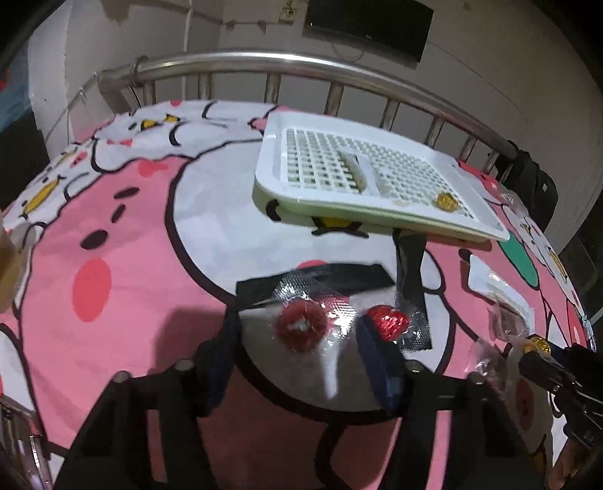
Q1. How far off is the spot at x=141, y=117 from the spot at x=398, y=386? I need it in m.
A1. 0.534

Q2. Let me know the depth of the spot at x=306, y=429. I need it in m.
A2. 0.093

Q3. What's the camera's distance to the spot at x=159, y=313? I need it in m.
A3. 0.117

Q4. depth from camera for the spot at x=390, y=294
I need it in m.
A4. 0.158

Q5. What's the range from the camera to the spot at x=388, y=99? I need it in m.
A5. 0.407

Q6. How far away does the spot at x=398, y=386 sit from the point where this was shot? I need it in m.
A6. 0.067

